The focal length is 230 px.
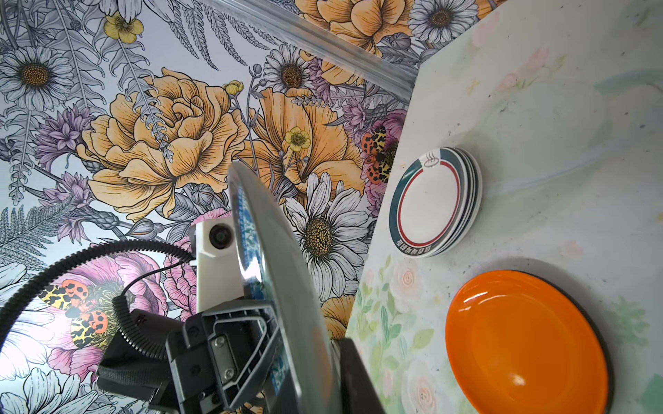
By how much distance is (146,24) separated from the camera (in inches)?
19.56

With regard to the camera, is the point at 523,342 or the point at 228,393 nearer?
the point at 228,393

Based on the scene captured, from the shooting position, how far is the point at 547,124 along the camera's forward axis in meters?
0.279

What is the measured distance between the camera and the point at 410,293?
436 millimetres

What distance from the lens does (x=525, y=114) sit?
0.306m

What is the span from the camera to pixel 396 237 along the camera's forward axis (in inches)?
17.64

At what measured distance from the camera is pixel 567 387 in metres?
0.205

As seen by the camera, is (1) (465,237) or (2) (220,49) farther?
(2) (220,49)

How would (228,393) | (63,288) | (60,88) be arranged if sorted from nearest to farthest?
(228,393) < (60,88) < (63,288)

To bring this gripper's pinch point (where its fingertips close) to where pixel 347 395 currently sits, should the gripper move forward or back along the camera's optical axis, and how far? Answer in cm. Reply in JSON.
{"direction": "back", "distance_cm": 3.1}

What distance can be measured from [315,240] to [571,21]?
1.860ft

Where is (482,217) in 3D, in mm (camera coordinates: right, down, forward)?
(225, -3, 330)

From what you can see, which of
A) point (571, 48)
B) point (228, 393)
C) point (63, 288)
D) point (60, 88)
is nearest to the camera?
point (228, 393)

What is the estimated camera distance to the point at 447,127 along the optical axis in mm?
441

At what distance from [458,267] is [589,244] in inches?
5.76

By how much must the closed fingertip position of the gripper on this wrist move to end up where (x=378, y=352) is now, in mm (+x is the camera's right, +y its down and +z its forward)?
(114, 210, 392)

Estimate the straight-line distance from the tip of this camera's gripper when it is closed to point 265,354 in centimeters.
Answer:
5.2

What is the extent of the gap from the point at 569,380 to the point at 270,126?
2.064 feet

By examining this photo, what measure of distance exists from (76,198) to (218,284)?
0.548m

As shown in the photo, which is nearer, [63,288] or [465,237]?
[465,237]

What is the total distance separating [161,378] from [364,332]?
1.437 ft

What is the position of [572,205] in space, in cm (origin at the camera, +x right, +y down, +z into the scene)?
(25.6, -1.4, 24.0)

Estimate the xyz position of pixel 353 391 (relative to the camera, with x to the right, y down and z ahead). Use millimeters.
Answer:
(8, 43, 62)

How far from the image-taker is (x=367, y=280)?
59.7 cm

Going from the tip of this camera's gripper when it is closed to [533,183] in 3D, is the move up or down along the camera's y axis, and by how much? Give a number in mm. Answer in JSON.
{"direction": "up", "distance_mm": 92}

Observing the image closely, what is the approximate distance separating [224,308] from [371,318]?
1.481 feet

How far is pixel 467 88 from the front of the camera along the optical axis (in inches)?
16.37
